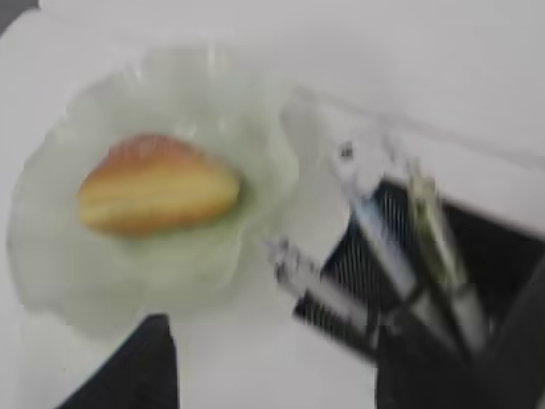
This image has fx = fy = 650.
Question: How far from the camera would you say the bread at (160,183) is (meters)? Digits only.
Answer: 0.396

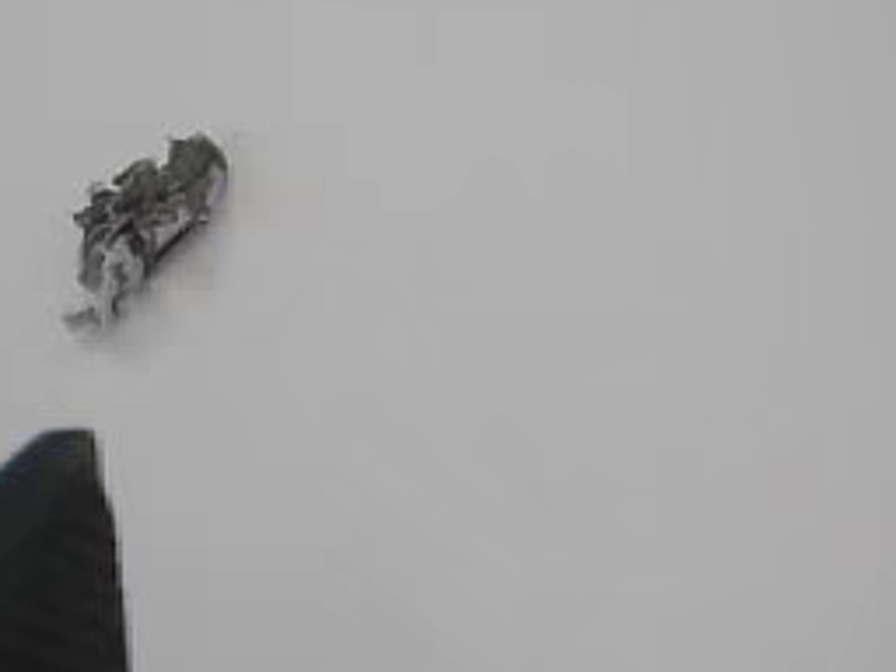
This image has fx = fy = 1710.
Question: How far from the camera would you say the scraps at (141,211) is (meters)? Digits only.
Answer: 0.388

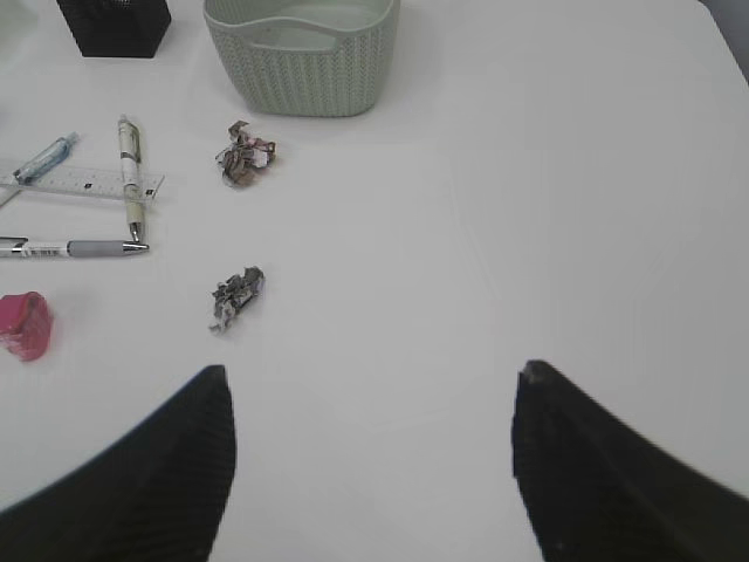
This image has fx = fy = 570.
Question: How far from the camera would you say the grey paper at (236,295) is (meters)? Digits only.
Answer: 0.385

